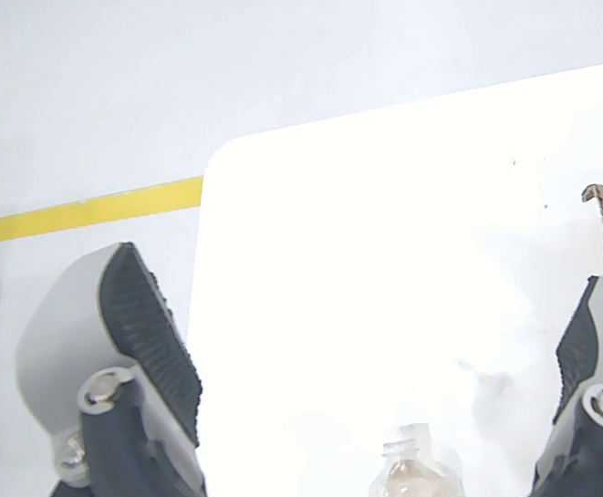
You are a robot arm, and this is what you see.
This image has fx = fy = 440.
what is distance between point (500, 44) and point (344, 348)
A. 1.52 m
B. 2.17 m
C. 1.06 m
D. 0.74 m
C.
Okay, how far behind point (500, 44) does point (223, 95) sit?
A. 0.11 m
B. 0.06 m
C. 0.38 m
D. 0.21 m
C.
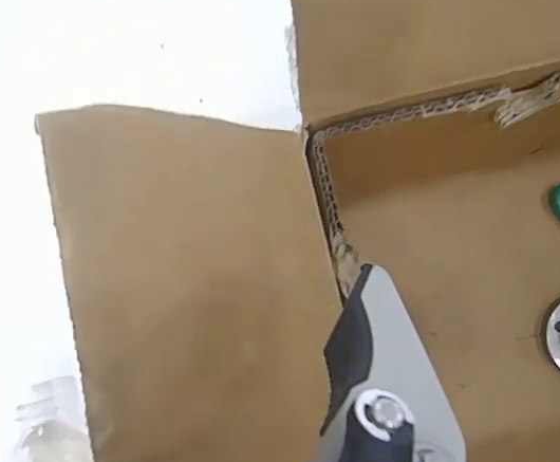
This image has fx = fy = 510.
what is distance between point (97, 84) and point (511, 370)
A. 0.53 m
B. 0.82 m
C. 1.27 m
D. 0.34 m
D.
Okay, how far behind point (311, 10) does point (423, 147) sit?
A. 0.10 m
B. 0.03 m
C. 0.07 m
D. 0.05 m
A.
